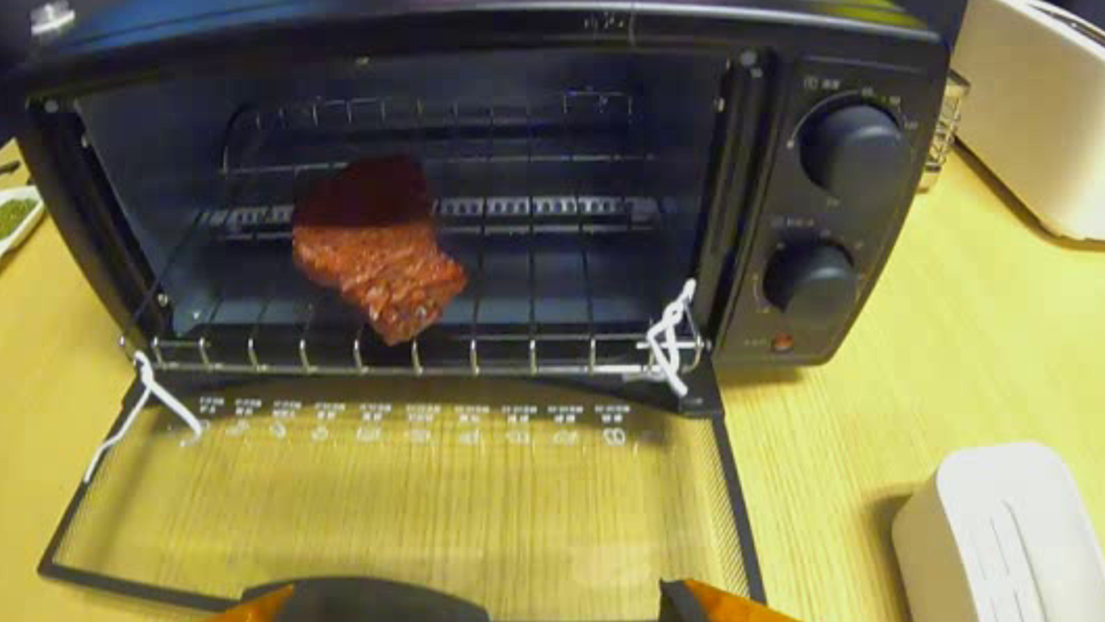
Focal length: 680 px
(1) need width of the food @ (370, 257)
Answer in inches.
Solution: 2.0 inches
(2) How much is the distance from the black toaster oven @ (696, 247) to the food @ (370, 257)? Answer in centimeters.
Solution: 12.2 centimeters
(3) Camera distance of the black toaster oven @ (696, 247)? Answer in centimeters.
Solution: 24.7 centimeters
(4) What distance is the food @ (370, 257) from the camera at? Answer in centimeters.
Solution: 25.3 centimeters
